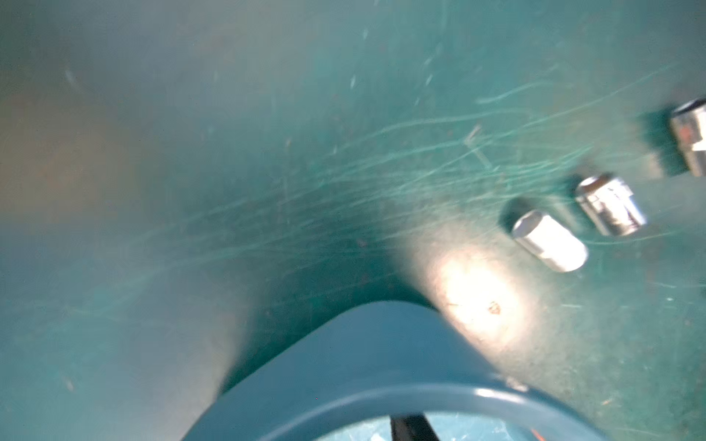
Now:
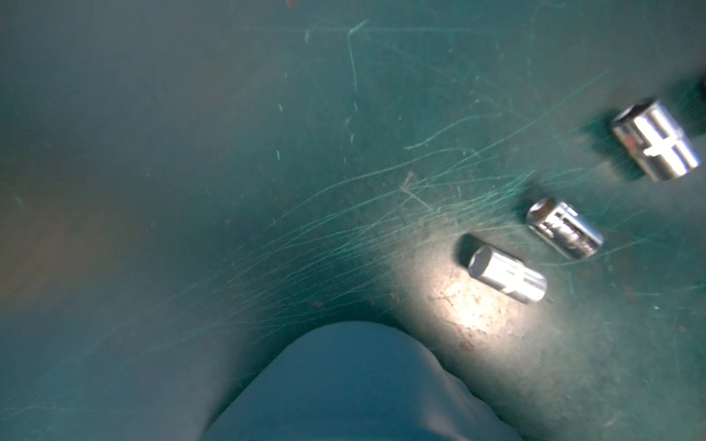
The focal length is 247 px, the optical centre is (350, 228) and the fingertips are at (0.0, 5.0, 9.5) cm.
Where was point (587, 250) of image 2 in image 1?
[628, 227]
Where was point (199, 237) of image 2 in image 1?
[256, 153]
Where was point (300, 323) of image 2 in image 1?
[340, 260]
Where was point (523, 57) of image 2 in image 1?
[604, 34]
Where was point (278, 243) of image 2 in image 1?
[335, 173]
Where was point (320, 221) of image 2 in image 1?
[381, 158]
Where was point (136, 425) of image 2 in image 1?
[152, 338]
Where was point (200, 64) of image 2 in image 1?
out of view
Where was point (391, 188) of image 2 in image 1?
[456, 139]
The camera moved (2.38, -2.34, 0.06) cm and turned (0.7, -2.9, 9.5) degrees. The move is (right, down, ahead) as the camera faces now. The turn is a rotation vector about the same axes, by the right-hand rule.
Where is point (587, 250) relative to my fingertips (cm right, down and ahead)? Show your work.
Same point in image 1: (628, 227)
Lens distortion: small
With the camera's turn undone = (628, 227) rotated by (-0.7, 2.9, -9.5) degrees = (654, 180)
Parallax in y = 180 − 250 = -70 px
Pixels from centre = 180 − 228 = -48 px
Depth = (focal length × move down − pixels from centre × move ahead) ÷ parallax = (247 × (-2.34) − (-48) × 0.06) ÷ (-70) = (-577.98 − (-2.88)) ÷ (-70) = -575.1 ÷ (-70) = 8.2 cm
Right of the camera = (x − centre x) × depth ÷ focal length = (587 − 350) × 8.2 ÷ 247 = 7.9 cm
Down from the camera = (y − centre y) × depth ÷ focal length = (250 − 228) × 8.2 ÷ 247 = 0.7 cm
Offset = (right, down, depth) − fingertips = (7.9, 0.7, 8.2) − (0.0, 5.0, 9.5) = (7.9, -4.3, -1.3) cm
Is that point where the fingertips would close? no
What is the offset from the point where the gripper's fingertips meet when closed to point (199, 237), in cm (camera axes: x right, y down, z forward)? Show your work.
Same point in image 1: (256, 153)
Lens distortion: small
With the camera's turn undone = (256, 153) rotated by (-0.7, 2.9, -9.5) degrees = (260, 173)
Parallax in y = 173 − 237 = -64 px
Pixels from centre = 173 − 228 = -55 px
Depth = (focal length × move down − pixels from centre × move ahead) ÷ parallax = (247 × (-2.34) − (-55) × 0.06) ÷ (-64) = (-577.98 − (-3.3)) ÷ (-64) = -574.68 ÷ (-64) = 9.0 cm
Right of the camera = (x − centre x) × depth ÷ focal length = (199 − 350) × 9.0 ÷ 247 = -5.5 cm
Down from the camera = (y − centre y) × depth ÷ focal length = (237 − 228) × 9.0 ÷ 247 = 0.3 cm
Offset = (right, down, depth) − fingertips = (-5.5, 0.3, 9.0) − (0.0, 5.0, 9.5) = (-5.5, -4.7, -0.5) cm
Is that point where the fingertips would close? no
